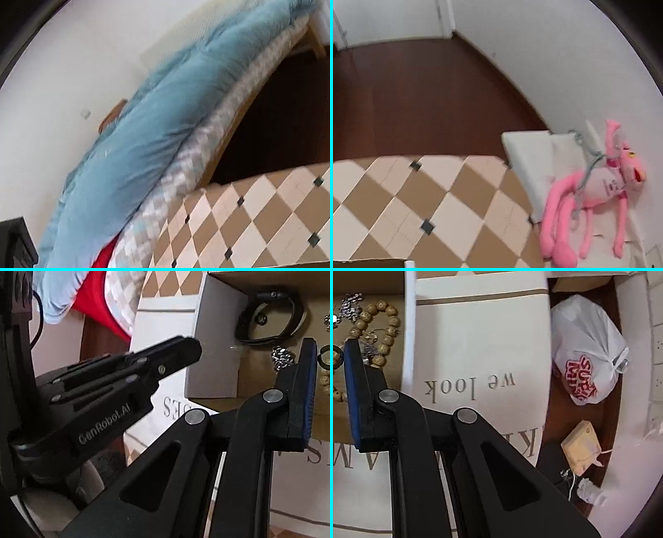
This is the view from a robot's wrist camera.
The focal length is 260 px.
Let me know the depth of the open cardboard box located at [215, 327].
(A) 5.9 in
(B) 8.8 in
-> B
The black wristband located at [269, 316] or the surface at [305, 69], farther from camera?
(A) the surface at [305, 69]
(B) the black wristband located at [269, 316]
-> A
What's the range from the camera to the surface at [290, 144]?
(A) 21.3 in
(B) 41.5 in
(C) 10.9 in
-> B
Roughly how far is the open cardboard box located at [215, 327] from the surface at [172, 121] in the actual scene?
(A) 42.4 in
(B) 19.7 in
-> B
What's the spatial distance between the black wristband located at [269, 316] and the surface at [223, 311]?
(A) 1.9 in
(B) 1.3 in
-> A
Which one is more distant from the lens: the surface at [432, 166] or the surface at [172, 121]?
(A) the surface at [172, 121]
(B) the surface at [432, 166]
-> A
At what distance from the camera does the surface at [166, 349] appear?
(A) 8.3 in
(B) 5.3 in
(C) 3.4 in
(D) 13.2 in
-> B
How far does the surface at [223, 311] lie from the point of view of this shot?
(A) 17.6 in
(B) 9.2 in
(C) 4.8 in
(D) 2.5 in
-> B
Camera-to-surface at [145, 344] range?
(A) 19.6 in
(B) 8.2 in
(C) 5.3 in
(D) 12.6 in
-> D
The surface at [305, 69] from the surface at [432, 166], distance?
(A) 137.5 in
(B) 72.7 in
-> B
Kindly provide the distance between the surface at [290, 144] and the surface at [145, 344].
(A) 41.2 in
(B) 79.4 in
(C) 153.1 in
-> A
